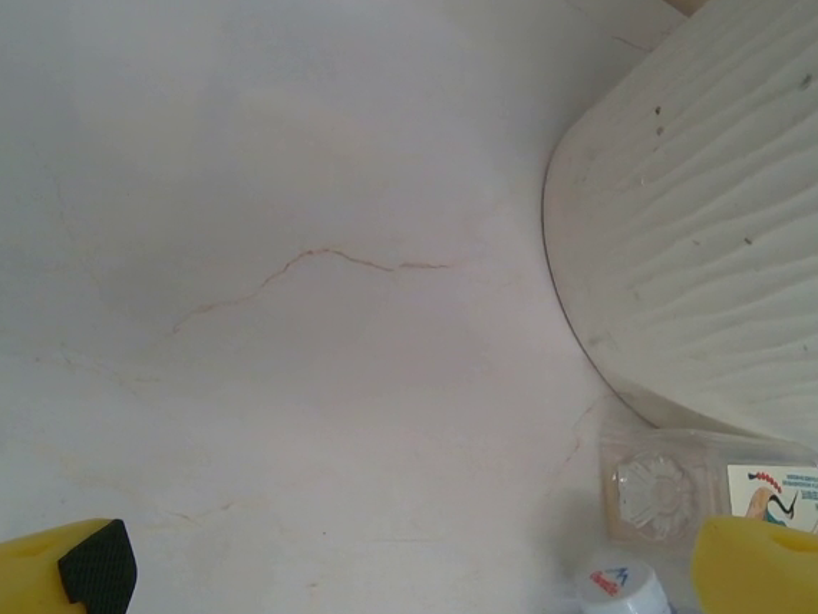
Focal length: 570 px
In the gripper's forward direction, the gap from the tips to the white label at (784, 495) measures 0.123m.
With respect to the fingers, the white label at (784, 495) is located on the right.
